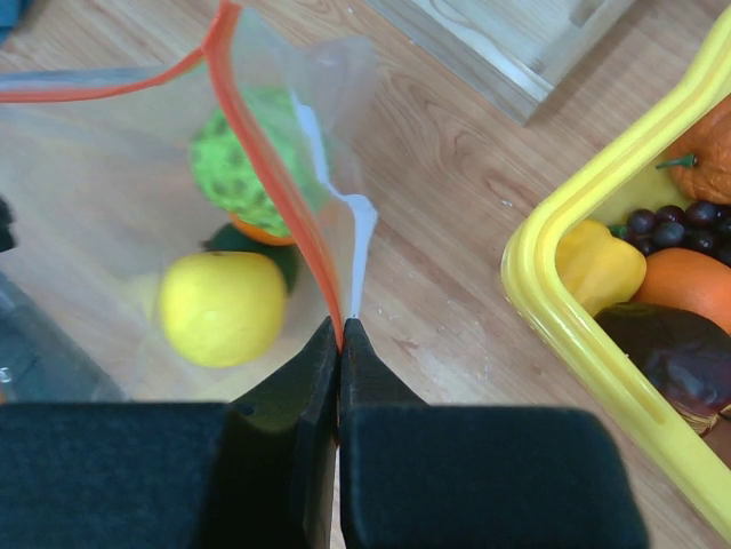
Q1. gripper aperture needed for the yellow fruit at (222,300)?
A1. around 0.078 m

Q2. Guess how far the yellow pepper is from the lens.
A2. around 0.300 m

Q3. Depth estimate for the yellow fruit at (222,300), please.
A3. around 0.265 m

